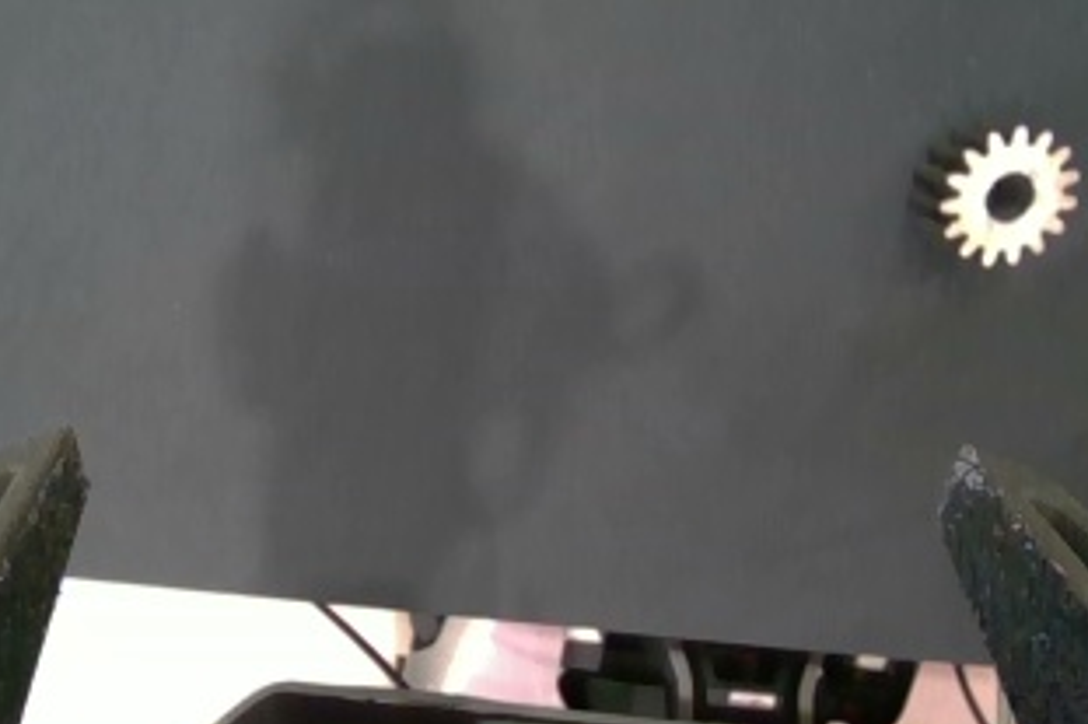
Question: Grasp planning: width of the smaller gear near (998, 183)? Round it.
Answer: about 4 cm

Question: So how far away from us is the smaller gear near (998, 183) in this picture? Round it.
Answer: about 35 cm

